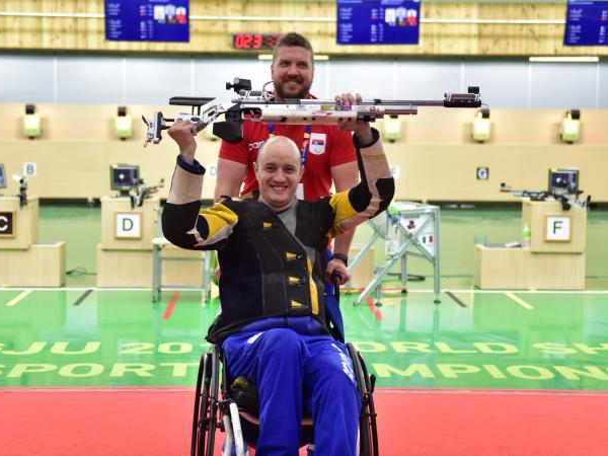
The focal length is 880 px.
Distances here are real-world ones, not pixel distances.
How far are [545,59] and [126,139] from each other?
27.2ft

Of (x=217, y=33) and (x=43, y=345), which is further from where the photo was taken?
(x=217, y=33)

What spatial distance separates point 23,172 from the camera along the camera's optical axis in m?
16.4

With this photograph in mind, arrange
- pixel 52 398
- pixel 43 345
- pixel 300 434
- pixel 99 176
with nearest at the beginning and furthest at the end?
1. pixel 300 434
2. pixel 52 398
3. pixel 43 345
4. pixel 99 176

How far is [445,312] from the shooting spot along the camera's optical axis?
7085 mm

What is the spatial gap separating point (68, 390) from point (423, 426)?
1.86 m

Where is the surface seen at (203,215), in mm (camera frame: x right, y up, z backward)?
(-343, 43, -2982)

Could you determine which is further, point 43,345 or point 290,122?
point 43,345

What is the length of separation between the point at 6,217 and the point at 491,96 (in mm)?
11937

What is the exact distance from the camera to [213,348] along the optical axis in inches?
118

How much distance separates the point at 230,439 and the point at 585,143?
52.5ft

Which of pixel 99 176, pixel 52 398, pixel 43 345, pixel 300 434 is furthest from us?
pixel 99 176

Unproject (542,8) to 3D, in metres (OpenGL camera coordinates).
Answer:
(4.55, 4.18, -16.91)

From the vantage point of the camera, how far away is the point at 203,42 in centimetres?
1683

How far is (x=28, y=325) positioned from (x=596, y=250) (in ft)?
24.4

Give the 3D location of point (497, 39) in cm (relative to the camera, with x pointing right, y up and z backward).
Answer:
(372, 364, -1708)

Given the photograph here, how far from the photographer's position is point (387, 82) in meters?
17.4

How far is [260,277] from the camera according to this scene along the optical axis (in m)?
3.02

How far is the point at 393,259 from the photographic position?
7.39 meters

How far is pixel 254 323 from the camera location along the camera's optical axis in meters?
2.97

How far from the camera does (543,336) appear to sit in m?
6.25

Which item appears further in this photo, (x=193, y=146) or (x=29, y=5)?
(x=29, y=5)

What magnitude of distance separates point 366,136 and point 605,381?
2.76 m
